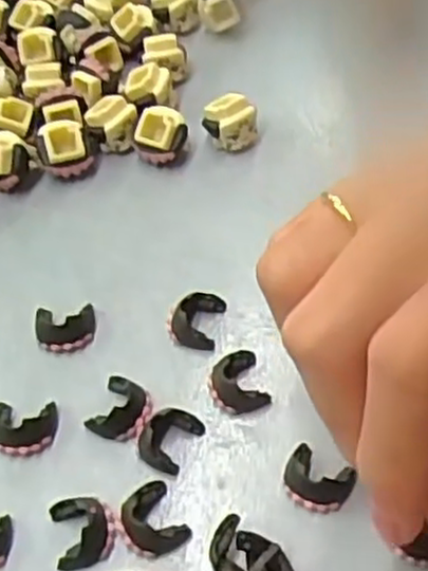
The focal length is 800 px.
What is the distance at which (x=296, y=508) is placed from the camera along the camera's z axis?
18.5 centimetres

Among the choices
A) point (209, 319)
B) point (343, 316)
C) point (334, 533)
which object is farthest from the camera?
point (209, 319)

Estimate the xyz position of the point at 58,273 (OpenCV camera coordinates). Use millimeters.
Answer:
(-44, -3, 232)

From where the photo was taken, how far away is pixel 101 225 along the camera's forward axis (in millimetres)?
241

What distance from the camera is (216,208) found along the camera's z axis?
0.794 feet

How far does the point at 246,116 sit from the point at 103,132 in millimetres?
45

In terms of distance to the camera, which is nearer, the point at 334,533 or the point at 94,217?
the point at 334,533

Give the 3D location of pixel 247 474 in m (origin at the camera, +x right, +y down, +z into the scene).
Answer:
(0.008, 0.045, 0.191)

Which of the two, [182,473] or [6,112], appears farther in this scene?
[6,112]

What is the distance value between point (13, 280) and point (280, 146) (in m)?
0.092

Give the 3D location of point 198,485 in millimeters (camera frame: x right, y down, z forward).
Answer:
(-4, 48, 192)

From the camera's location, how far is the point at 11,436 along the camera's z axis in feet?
0.649

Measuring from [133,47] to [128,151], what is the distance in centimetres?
4.6

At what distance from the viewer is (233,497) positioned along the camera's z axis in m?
0.188

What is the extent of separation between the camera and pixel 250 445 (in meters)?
0.195

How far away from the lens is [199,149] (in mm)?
254

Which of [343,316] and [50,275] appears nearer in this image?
[343,316]

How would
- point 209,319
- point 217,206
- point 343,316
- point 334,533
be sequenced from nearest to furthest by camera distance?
point 343,316 < point 334,533 < point 209,319 < point 217,206

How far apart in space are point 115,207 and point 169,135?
0.027m

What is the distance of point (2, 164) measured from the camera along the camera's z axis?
0.244m

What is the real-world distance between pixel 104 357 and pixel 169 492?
1.66 inches

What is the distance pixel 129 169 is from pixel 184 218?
0.027 meters

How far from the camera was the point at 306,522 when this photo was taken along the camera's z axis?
0.183 meters
